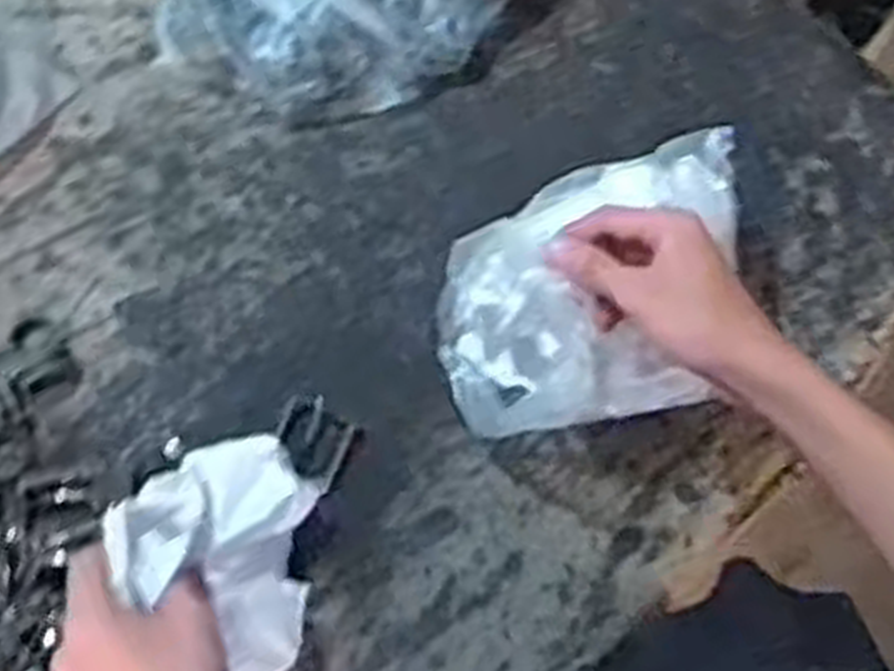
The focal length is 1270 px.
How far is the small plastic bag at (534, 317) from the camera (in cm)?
73.8
